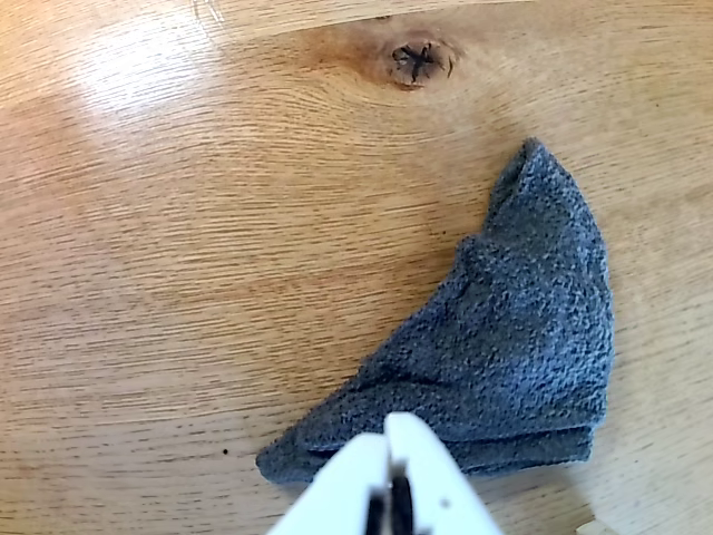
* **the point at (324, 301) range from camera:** 11 centimeters
